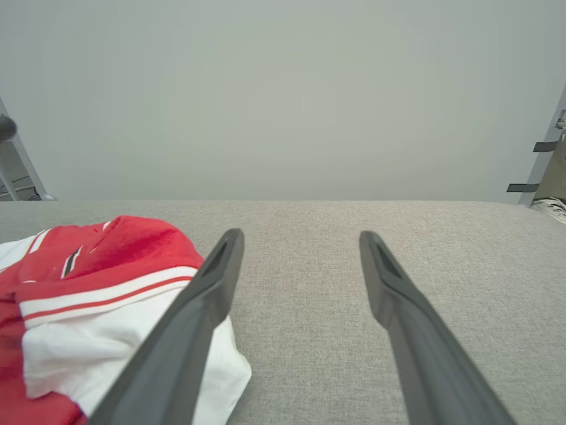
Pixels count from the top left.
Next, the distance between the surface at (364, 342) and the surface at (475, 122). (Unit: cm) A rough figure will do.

53 cm

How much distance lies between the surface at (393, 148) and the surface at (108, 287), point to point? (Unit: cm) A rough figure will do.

56 cm

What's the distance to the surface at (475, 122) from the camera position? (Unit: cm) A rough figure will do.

55 cm

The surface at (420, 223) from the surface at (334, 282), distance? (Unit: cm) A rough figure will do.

16 cm

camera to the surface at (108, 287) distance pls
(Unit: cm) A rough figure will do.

19 cm

